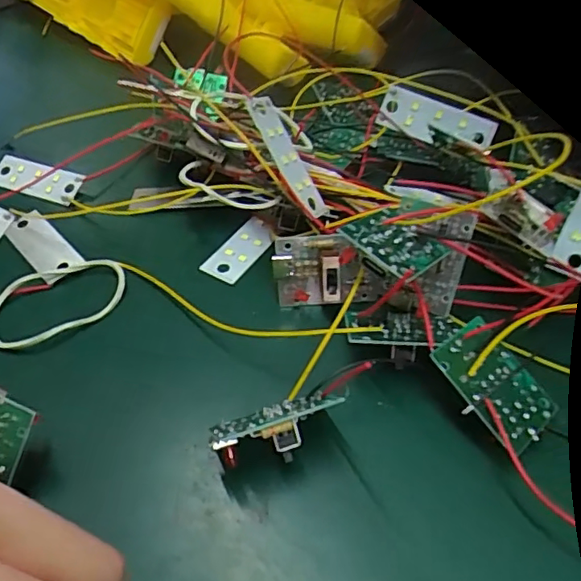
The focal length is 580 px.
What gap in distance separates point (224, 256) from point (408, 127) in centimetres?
9.7

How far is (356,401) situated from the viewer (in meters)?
0.182

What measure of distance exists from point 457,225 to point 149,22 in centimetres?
25.5

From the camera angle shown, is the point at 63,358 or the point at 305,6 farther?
the point at 305,6

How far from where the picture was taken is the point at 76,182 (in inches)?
9.93

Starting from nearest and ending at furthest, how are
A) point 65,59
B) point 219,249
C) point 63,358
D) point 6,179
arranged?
point 63,358 → point 219,249 → point 6,179 → point 65,59

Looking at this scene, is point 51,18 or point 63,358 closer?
point 63,358

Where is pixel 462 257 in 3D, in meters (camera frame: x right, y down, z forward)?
(0.056, -0.011, 0.187)

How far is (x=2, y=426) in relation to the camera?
0.156 metres

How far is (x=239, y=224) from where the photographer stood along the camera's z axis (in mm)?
238

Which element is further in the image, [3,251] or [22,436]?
[3,251]

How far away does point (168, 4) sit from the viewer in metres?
0.318

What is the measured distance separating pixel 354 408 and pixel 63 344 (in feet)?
0.333

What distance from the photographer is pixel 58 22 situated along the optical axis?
0.361m

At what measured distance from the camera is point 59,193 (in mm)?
254

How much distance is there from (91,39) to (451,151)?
24.2 centimetres

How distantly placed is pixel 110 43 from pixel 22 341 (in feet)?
0.728

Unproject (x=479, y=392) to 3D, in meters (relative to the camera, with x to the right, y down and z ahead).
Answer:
(0.053, 0.029, 0.162)

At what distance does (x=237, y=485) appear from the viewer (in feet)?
0.551

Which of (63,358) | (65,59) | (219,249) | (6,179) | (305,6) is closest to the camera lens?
(63,358)

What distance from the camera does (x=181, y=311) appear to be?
0.660ft

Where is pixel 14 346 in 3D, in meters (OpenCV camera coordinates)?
(-0.094, 0.019, 0.196)

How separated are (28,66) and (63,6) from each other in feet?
0.176
